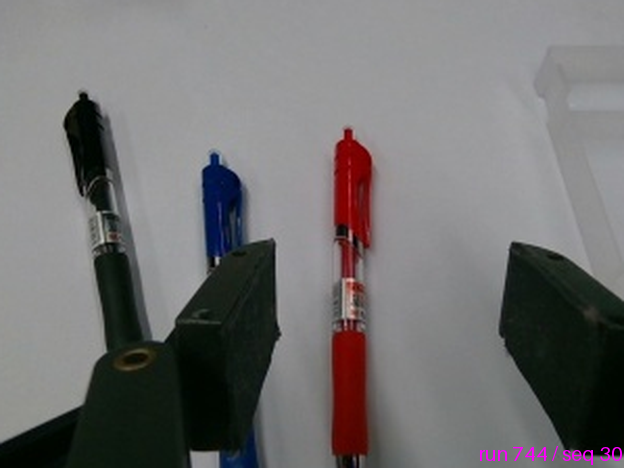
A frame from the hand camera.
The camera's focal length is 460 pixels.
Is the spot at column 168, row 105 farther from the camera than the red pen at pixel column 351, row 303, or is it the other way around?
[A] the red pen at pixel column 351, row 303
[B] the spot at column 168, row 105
[B]
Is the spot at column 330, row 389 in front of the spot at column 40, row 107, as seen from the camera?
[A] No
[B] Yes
[B]
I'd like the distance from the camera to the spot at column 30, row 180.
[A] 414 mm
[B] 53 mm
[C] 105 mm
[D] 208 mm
[D]
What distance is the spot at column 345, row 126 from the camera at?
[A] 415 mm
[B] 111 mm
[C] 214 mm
[C]
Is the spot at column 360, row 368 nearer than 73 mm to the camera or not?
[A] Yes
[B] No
[B]
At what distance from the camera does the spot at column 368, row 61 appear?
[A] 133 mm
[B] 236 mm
[B]
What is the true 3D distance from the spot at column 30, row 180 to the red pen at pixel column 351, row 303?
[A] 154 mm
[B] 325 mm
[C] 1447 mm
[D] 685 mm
[A]
